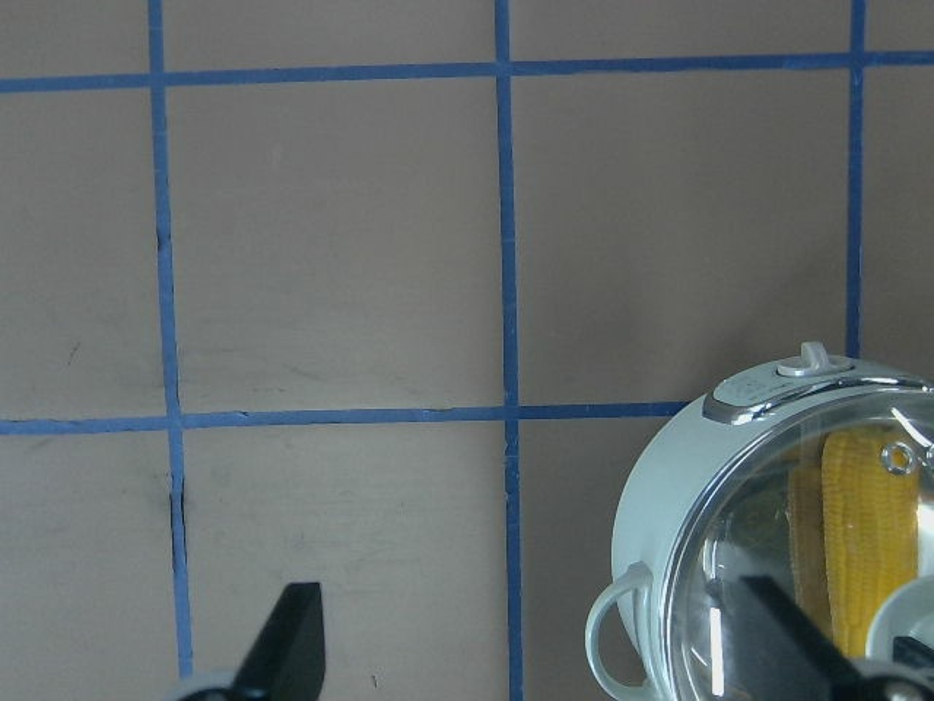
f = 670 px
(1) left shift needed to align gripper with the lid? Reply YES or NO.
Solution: NO
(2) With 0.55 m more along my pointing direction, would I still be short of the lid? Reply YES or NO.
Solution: NO
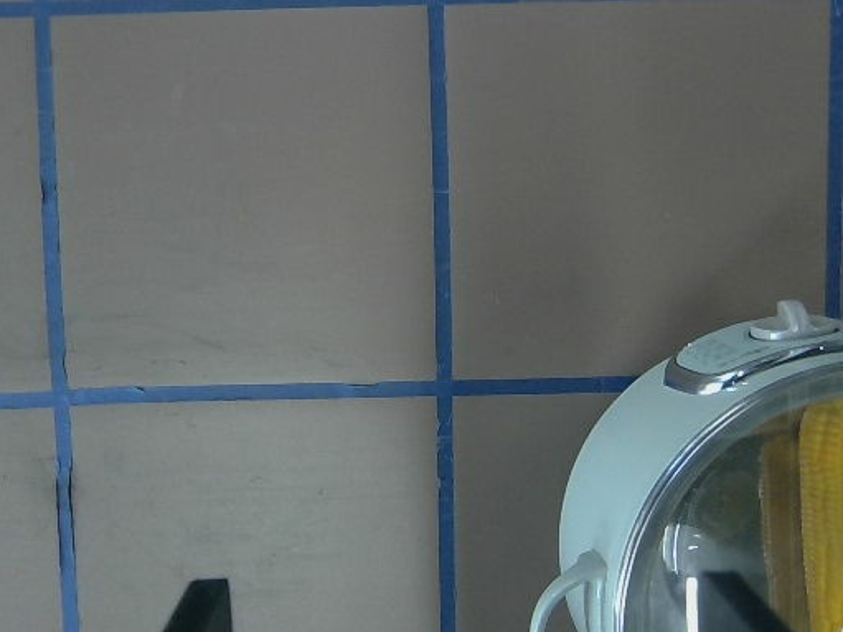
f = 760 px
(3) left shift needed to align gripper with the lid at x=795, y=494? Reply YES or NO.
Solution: NO
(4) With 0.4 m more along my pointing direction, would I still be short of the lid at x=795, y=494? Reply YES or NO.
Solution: NO
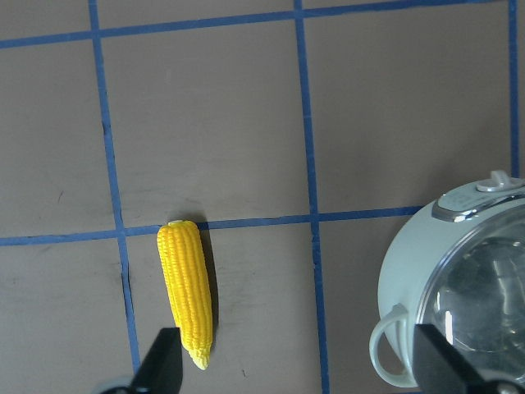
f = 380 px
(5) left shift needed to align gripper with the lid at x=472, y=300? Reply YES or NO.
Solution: NO
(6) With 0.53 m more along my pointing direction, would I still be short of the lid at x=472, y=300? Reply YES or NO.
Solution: NO
